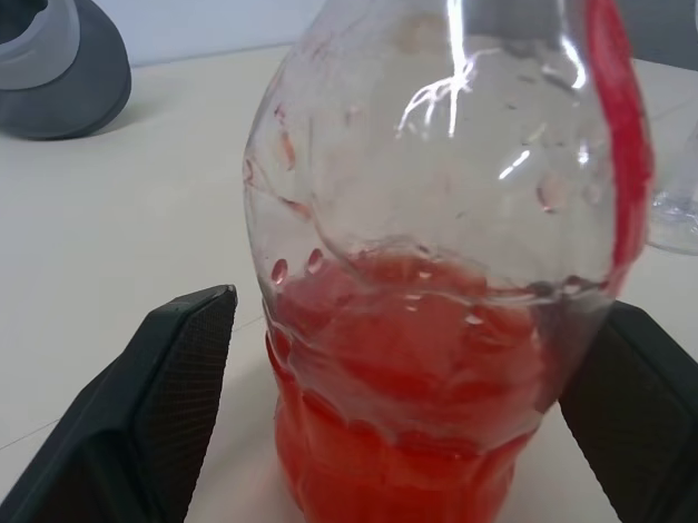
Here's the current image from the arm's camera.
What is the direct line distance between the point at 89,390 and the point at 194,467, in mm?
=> Roughly 23 millimeters in a straight line.
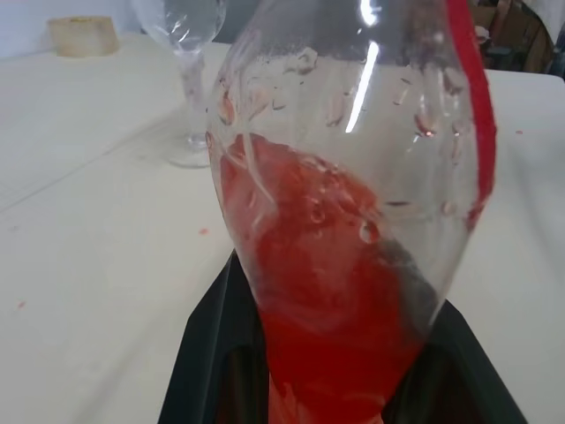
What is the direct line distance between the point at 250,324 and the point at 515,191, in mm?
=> Roughly 280 millimeters in a straight line.
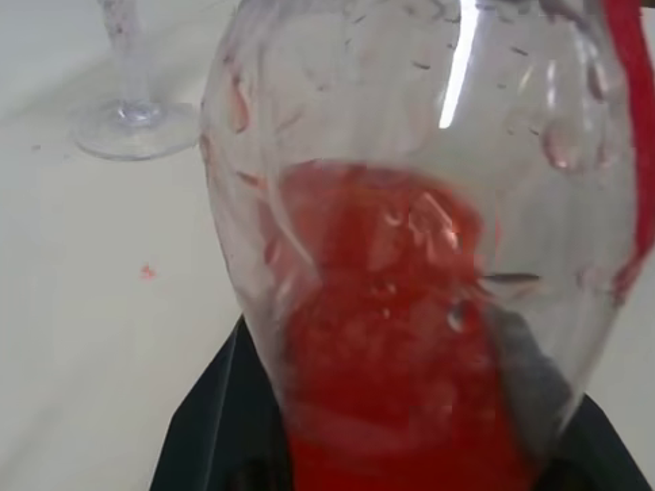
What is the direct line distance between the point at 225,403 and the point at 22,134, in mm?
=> Roughly 297 millimeters in a straight line.
